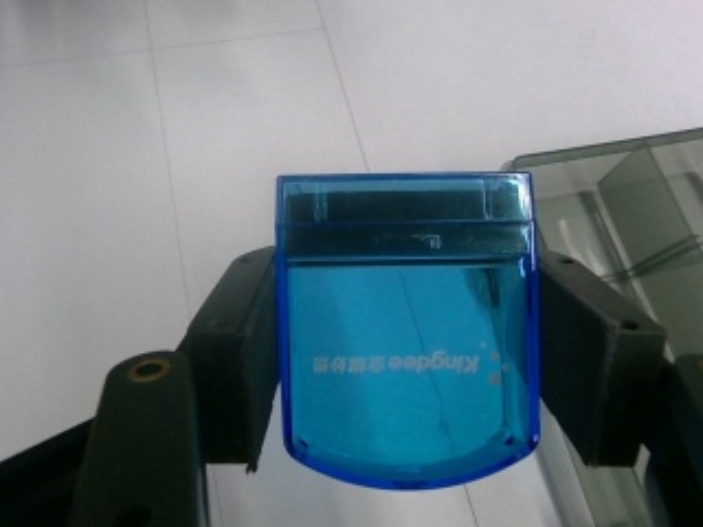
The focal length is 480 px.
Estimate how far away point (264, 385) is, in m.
0.08
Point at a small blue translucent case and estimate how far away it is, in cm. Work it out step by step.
Position in the image: (407, 295)
Endpoints: (407, 174), (407, 488)
Size in pixels = 488 - 174 = 314 px
Actual size ~ 5.1 cm
Depth = focal length * actual size / size in pixels = 480 * 5.1 / 314 = 7.8 cm
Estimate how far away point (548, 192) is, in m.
0.23
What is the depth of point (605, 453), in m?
0.07
